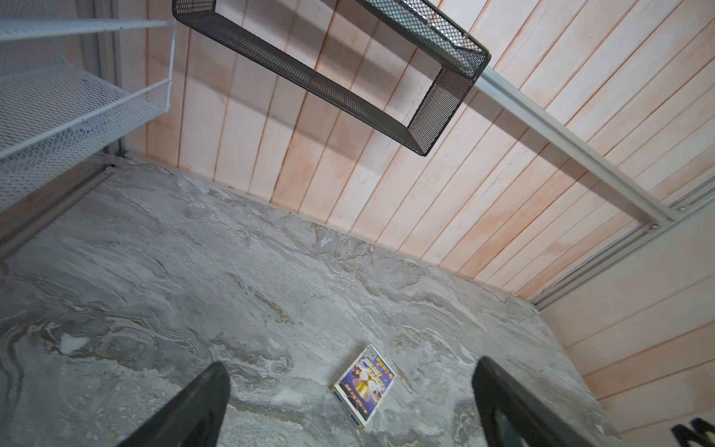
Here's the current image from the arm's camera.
Estimate depth: the spot at (442, 225). No need to be exact. Say it as you would aloud.
Answer:
Sixty-four centimetres
How far away from the viewer does the spot at (515, 151) sit? No need to be exact. Say it as you would aloud.
Answer:
Fifty-four centimetres
Of the spot at (92, 398) and the spot at (439, 174), is the latter farther from the camera?
Answer:
Yes
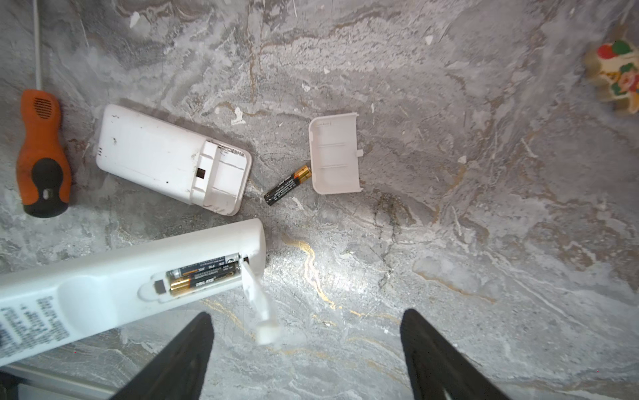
Estimate depth: the spot at (74, 293). No need to be exact. Say it as you would aloud.
Answer:
Twelve centimetres
How far away from the viewer does the spot at (316, 332) sit? No need to be exact. Say it as you would aloud.
Answer:
Twenty centimetres
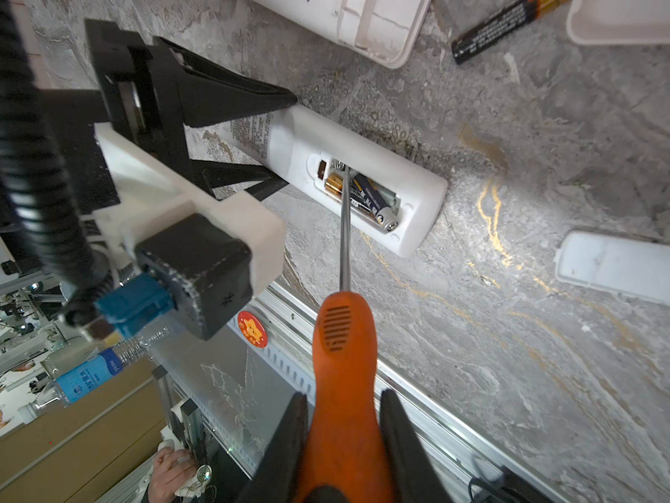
Estimate depth: the spot at (391, 261). No need to be exact. Say it as you would aloud.
Answer:
Twenty centimetres
How far away from the viewer does the spot at (598, 481) sit? No need to be exact. Say it as you would aloud.
Answer:
Seventeen centimetres
